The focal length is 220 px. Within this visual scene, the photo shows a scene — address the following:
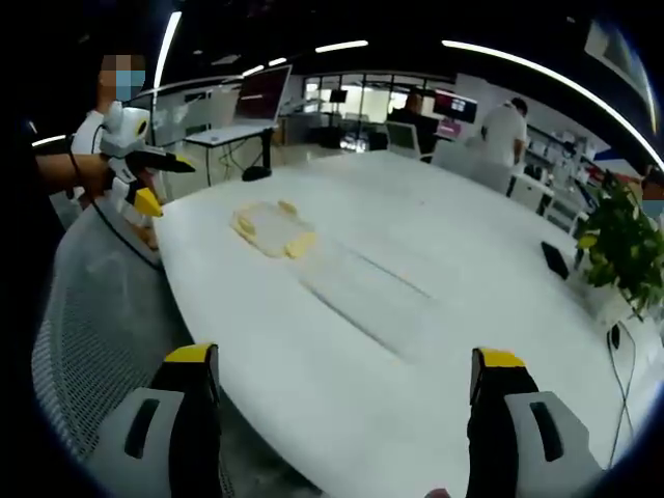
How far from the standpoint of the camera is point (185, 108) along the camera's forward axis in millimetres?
3325

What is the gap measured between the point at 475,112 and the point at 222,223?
3.603m

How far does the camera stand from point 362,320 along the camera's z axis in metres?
0.256

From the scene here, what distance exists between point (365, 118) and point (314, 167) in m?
4.807

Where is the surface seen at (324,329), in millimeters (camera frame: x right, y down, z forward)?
(-19, 89, 242)

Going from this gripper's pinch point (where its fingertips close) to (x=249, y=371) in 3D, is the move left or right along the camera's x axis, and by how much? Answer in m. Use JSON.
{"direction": "left", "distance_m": 0.105}

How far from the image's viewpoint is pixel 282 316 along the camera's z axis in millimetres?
250

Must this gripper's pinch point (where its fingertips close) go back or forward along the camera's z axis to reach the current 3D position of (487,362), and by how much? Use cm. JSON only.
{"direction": "back", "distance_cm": 5.4}

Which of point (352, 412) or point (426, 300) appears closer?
point (352, 412)

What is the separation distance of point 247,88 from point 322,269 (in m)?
0.899

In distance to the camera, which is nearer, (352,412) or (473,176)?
(352,412)

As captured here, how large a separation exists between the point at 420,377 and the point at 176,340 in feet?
0.968

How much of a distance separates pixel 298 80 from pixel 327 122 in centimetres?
155.9

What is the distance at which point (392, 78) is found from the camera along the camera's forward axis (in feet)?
12.473

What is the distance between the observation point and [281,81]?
590 millimetres

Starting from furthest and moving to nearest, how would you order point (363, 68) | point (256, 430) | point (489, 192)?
point (363, 68) → point (489, 192) → point (256, 430)

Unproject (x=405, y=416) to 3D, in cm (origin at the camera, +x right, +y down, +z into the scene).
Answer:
(6.2, 15.9, 16.2)

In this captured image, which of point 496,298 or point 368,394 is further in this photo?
point 496,298

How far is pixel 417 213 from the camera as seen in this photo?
0.508 meters

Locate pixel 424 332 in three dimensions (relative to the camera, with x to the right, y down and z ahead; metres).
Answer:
(0.104, 0.099, 0.245)

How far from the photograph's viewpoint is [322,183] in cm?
60.9

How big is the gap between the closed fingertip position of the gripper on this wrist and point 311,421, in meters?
0.109

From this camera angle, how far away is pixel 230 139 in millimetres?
556

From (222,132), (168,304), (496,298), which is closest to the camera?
(168,304)

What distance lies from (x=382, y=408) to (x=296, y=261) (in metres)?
0.236

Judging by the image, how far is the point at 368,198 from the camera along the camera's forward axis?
1.797 feet

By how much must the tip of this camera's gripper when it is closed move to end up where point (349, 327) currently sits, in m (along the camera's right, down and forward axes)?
(-0.001, 0.032, 0.119)
